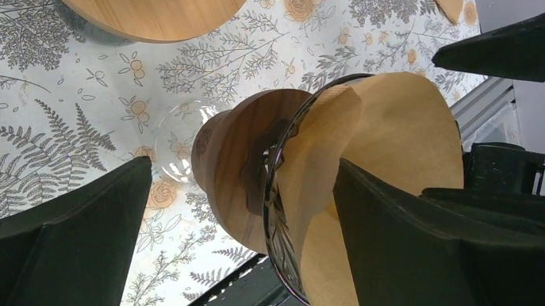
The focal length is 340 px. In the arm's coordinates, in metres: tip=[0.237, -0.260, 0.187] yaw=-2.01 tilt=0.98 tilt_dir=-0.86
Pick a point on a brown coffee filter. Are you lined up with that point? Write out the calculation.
Brown coffee filter: pixel (384, 125)
Spot straight below the gripper: (205, 153)
Error right in the picture ≈ 0.061 m
Error up in the picture ≈ 0.016 m
Picture right, in the arm's axes = (cos(yaw), sin(yaw)) = (cos(-2.01), sin(-2.01)) = (-0.425, -0.905)
Picture up, in the arm's axes = (-sin(yaw), cos(yaw)) = (0.905, -0.425)
Move = error right × picture right + error up × picture up = 0.061 × (-0.425, -0.905) + 0.016 × (0.905, -0.425) = (-0.011, -0.062) m
Goal = tip + move = (0.237, -0.260) + (-0.011, -0.062) = (0.226, -0.322) m
Length of the move = √((-0.011)² + (-0.062)²) = 0.063 m
Lined up (within 0.02 m)? 0.063 ≥ 0.02, so no
